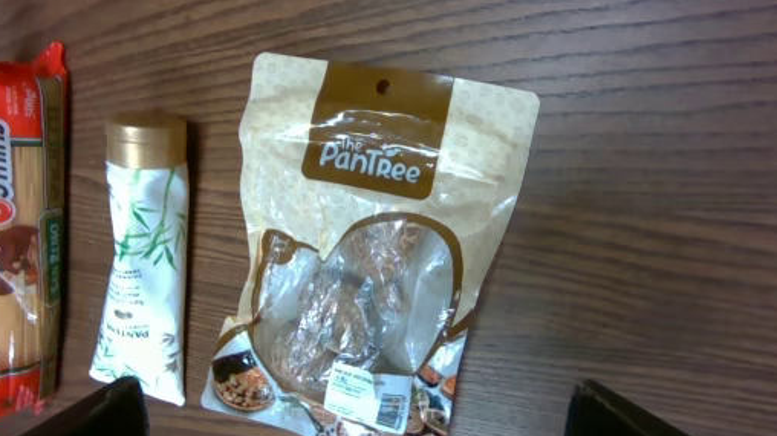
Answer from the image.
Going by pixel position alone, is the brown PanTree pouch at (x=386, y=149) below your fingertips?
No.
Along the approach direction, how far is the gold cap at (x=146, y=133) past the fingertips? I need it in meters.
0.21 m.
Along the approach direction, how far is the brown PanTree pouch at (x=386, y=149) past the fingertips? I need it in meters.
0.18 m.
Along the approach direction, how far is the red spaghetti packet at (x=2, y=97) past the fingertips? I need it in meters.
0.26 m.
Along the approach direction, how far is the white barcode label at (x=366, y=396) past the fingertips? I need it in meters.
0.15 m.
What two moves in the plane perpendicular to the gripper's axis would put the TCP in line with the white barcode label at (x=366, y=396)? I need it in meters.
0.01 m to the right / 0.14 m down.
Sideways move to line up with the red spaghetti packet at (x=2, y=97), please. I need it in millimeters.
234 mm to the left.
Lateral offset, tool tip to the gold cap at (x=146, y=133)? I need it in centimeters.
12 cm to the left.
